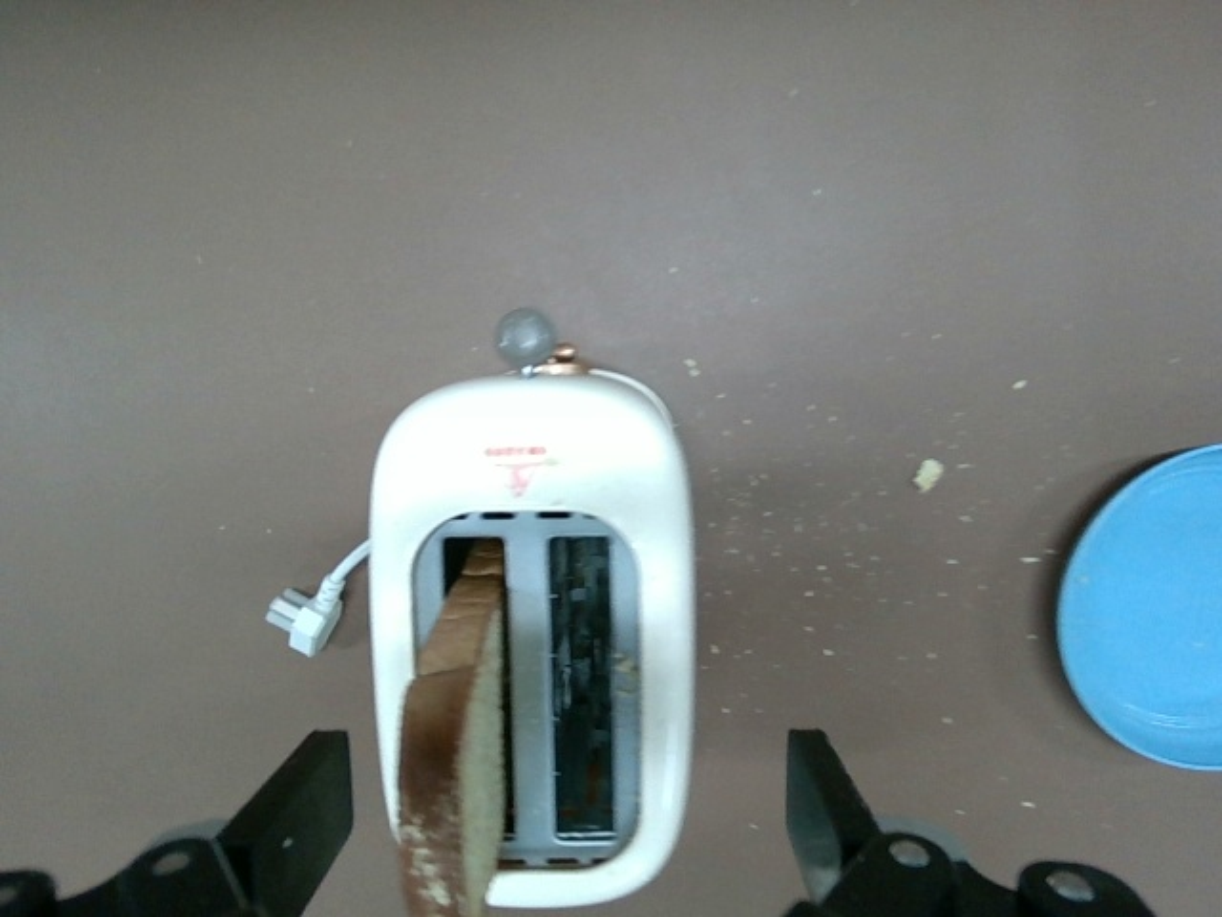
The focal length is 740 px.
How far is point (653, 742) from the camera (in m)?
0.295
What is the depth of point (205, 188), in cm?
42.6
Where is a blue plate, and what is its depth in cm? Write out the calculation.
Position in the image: (1138, 619)
Opposite edges: (1139, 476), (1139, 751)
Size in the image = 751 - 476 = 275 px
Physical size ≈ 16.8 cm
Depth = focal length × physical size / size in the image = 740 × 16.8 / 275 = 45.2 cm
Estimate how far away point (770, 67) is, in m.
0.416
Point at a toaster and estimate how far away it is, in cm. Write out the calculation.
Position in the image: (554, 457)
Opposite edges: (371, 608), (694, 608)
Size in the image = 694 - 371 = 323 px
Physical size ≈ 12.8 cm
Depth = focal length × physical size / size in the image = 740 × 12.8 / 323 = 29.3 cm
